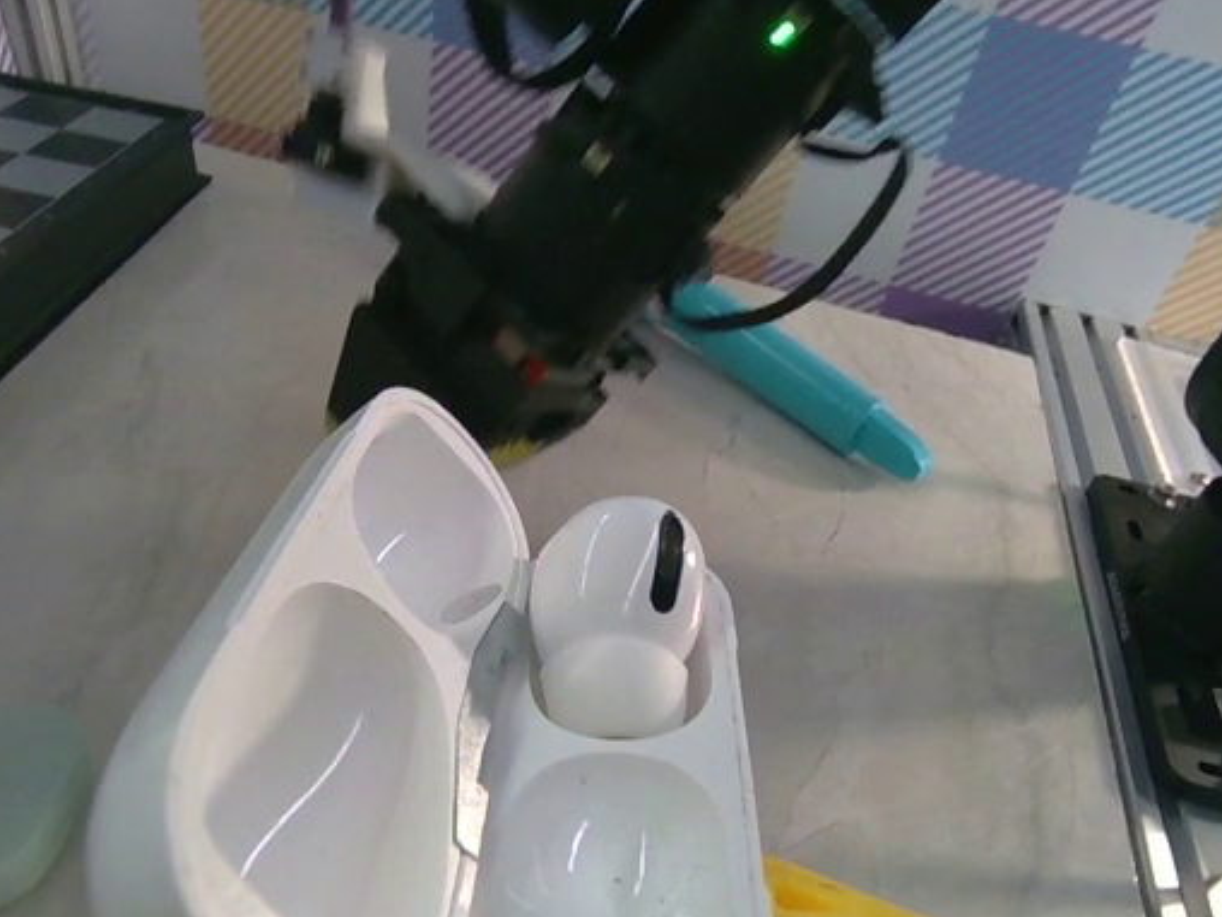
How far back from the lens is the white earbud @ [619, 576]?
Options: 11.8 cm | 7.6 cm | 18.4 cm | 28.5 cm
7.6 cm
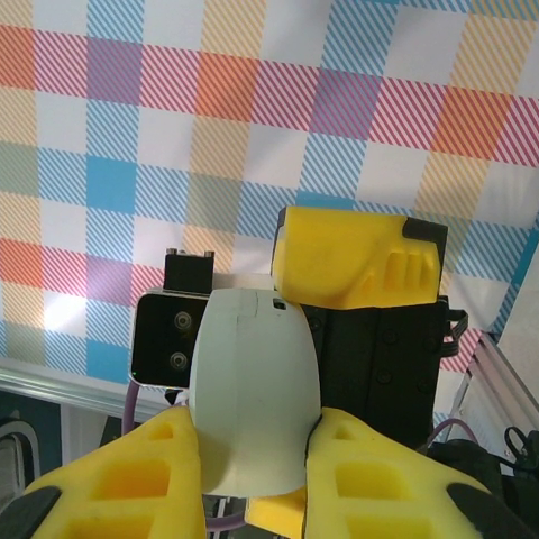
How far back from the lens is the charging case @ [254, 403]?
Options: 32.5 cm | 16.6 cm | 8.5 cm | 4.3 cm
8.5 cm
